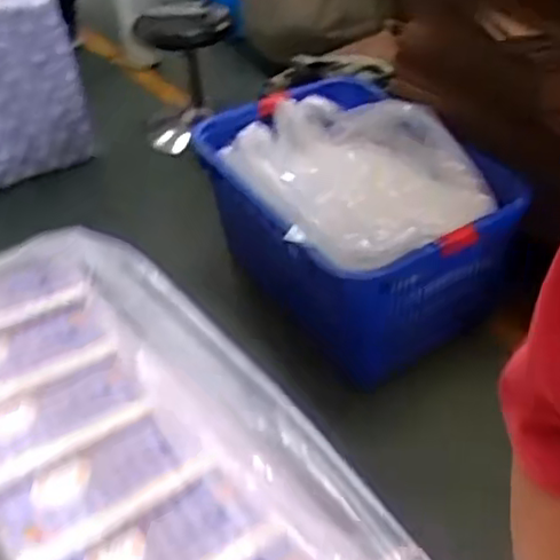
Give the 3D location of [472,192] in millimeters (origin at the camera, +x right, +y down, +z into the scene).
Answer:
(409, -184, 1533)

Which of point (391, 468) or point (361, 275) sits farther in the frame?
point (391, 468)

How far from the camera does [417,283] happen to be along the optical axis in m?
1.454

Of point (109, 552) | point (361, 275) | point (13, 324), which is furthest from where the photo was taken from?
point (361, 275)

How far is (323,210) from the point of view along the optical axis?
1530mm

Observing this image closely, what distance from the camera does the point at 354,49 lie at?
7.985 feet

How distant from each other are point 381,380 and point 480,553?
0.402 m

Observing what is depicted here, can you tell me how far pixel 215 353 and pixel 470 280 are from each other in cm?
113.4

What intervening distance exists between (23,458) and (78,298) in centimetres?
13.5

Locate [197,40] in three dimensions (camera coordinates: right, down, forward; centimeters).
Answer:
(-25.9, -76.0, 234.0)

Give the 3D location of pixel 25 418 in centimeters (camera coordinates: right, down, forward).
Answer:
(-15.7, 8.5, 49.6)

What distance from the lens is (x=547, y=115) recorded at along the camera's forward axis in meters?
1.469

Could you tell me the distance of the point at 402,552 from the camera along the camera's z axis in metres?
0.352

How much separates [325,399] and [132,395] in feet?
3.669

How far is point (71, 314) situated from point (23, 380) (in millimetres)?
61

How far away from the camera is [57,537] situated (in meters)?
0.430

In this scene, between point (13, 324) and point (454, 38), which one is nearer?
point (13, 324)

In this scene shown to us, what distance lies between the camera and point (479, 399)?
1.559m

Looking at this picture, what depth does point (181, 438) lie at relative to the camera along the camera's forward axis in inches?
18.54

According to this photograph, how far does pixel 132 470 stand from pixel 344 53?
2155 mm

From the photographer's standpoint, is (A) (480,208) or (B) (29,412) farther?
(A) (480,208)

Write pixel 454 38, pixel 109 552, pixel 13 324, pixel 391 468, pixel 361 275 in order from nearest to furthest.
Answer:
pixel 109 552, pixel 13 324, pixel 361 275, pixel 391 468, pixel 454 38

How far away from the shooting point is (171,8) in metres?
2.308
